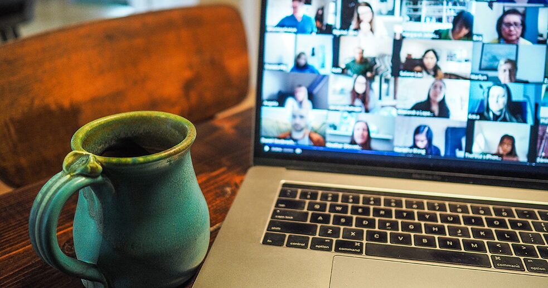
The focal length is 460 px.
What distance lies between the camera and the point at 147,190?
370 mm

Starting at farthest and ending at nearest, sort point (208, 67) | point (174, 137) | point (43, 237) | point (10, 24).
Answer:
point (10, 24) > point (208, 67) > point (174, 137) > point (43, 237)

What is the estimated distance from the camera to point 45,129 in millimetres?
826

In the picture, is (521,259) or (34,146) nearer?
(521,259)

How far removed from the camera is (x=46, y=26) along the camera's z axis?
370cm

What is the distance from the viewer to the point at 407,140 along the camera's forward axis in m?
0.58

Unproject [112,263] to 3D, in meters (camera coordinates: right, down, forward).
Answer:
(-0.13, 0.10, 0.38)

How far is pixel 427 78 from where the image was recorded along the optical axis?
568 millimetres

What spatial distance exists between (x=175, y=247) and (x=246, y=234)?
11 centimetres

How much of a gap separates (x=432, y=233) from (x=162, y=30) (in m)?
0.77

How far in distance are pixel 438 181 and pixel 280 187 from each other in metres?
0.20

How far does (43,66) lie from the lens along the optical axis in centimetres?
83

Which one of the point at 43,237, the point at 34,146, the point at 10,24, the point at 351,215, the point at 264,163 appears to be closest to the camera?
the point at 43,237

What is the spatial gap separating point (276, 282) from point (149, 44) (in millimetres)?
728

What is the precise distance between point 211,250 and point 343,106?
0.25 meters

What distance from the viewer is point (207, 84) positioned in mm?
1104

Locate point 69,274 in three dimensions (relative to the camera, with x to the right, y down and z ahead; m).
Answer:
(-0.16, 0.10, 0.36)

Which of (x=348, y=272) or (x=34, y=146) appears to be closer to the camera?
(x=348, y=272)

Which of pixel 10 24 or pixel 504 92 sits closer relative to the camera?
pixel 504 92

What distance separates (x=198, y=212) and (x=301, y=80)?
0.83ft

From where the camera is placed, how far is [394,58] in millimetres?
572

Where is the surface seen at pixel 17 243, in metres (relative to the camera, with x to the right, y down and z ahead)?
(-0.28, 0.11, 0.50)

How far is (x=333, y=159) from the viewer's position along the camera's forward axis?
60 centimetres
